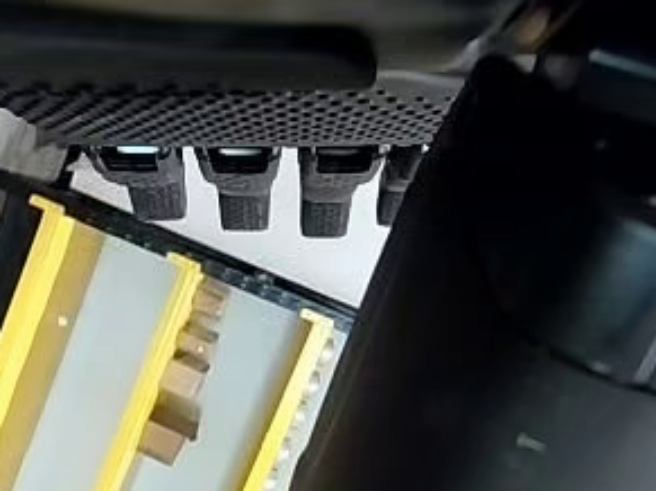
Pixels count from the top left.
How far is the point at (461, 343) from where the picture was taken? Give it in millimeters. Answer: 56 millimeters
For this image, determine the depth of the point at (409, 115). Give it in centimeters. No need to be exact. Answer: 9 centimeters
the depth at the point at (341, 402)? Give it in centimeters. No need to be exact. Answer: 7 centimeters
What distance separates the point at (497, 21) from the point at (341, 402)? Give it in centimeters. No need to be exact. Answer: 4 centimeters
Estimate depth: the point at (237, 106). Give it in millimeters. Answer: 92 millimeters
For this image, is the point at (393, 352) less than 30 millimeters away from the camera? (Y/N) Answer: N
